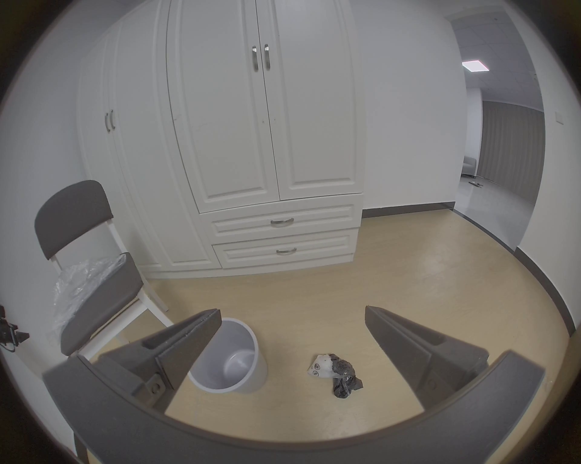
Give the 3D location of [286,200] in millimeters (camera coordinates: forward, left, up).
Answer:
(694, 17, 142)

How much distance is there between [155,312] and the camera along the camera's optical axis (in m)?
0.37

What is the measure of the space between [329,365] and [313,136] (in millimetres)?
842

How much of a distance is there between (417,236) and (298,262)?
99.7 cm

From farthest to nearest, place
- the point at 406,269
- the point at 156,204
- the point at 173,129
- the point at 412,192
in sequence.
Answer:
the point at 412,192, the point at 406,269, the point at 156,204, the point at 173,129

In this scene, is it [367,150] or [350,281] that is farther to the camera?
[367,150]

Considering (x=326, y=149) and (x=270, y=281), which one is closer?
(x=326, y=149)

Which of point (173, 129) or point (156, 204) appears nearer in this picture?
point (173, 129)

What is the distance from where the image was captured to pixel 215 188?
64.5cm

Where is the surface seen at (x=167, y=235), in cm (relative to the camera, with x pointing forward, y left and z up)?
(74.2, 69.4, -1.6)

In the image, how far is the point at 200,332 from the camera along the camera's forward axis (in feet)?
0.21

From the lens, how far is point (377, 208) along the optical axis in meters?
1.35

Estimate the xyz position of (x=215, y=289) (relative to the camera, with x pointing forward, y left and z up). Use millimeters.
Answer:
(852, 452, -343)

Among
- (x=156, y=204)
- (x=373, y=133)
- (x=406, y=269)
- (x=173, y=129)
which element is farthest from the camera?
(x=373, y=133)

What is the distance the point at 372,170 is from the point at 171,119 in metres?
1.37

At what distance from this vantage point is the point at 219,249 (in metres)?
0.82

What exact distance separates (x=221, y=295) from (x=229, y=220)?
1.429 feet

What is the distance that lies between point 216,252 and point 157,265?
0.51 m

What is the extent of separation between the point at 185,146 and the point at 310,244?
758 mm

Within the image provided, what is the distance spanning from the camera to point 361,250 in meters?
1.02

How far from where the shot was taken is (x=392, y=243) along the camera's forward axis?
1.04m

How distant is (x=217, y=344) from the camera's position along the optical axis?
0.46 metres

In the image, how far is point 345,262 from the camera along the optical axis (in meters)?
0.94
